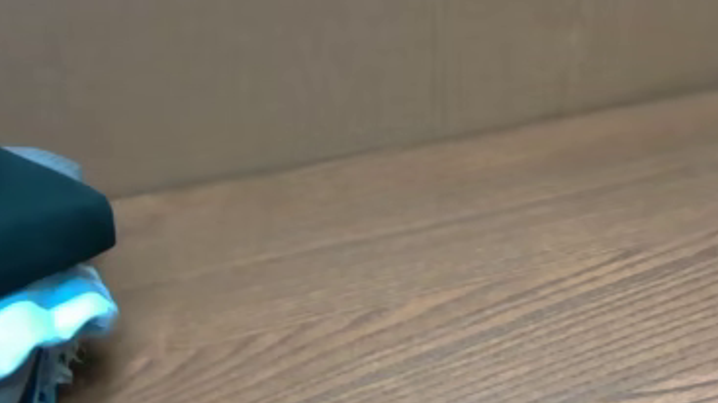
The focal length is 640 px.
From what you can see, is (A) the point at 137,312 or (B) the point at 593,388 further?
(A) the point at 137,312

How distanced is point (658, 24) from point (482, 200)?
0.988 ft

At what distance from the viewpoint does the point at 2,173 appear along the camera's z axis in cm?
34.1

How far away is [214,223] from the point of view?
545 mm

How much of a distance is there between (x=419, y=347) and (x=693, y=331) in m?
0.159

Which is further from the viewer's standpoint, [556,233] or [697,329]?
[556,233]

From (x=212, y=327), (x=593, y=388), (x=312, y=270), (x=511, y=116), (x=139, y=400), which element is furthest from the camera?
(x=511, y=116)

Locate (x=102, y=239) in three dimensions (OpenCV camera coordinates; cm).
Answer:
(-13.5, 2.0, 34.5)

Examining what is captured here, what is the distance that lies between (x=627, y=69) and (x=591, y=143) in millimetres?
121

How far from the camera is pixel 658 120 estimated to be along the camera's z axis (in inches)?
24.96

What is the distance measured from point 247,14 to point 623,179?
34.9 centimetres

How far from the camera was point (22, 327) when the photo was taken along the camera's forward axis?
30.1 centimetres

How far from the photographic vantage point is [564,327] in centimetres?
36.9

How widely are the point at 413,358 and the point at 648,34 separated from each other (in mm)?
472

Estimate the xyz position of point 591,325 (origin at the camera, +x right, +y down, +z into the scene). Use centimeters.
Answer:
(13.9, 7.4, 36.8)

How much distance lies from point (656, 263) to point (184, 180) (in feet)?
1.390

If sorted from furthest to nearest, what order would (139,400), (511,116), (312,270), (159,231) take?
(511,116) → (159,231) → (312,270) → (139,400)

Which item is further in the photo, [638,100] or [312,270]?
[638,100]

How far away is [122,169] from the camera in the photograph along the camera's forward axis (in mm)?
603

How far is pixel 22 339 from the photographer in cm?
29.8

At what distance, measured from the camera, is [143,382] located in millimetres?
376

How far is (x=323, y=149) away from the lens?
630 mm

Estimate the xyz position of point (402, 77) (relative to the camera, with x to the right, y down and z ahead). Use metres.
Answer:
(0.042, -0.118, 0.609)
